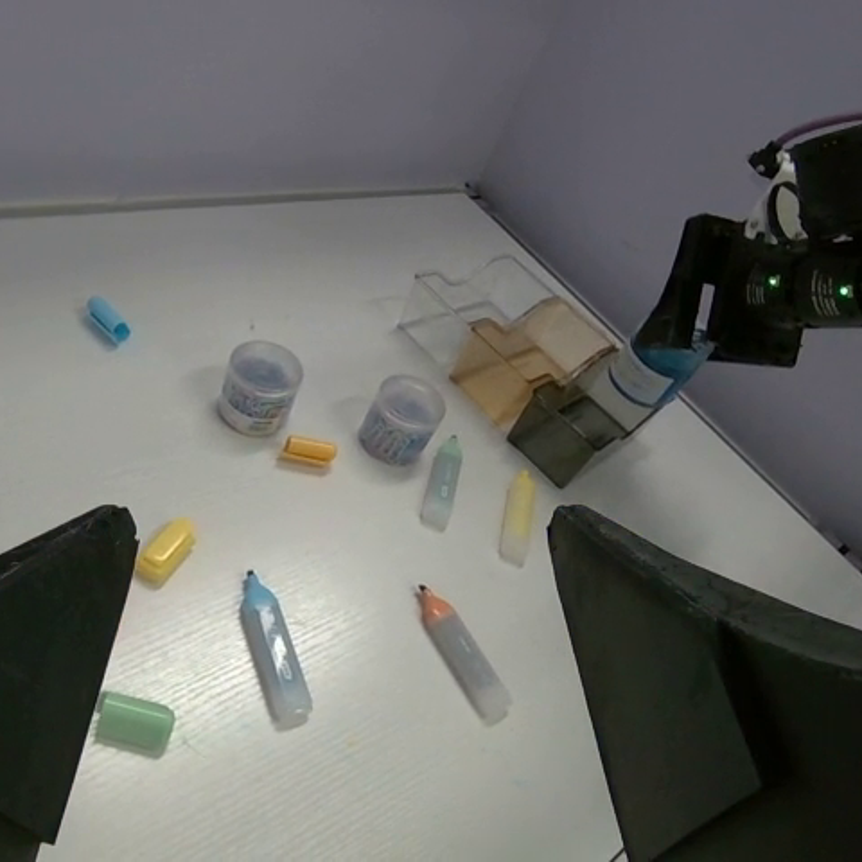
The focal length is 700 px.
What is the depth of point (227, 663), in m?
0.436
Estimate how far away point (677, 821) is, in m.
0.091
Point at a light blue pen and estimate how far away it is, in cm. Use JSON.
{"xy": [264, 627], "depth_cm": 44.9}
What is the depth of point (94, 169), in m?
0.703
